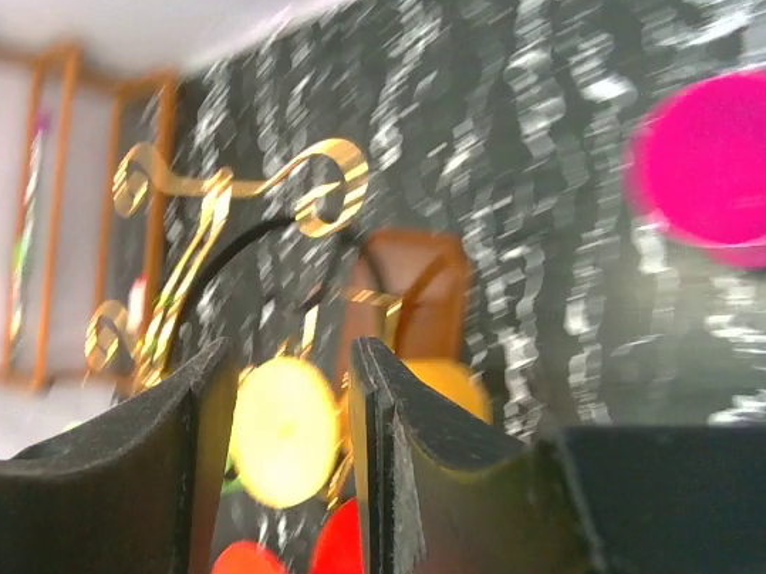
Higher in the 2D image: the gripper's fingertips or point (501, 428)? In the 2D image, the gripper's fingertips appear higher than point (501, 428).
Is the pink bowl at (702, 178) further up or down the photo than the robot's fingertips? In the photo, the pink bowl at (702, 178) appears further up.
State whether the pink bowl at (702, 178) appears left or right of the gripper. That's right.
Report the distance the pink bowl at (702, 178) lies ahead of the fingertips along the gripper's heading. Close to 133 millimeters.
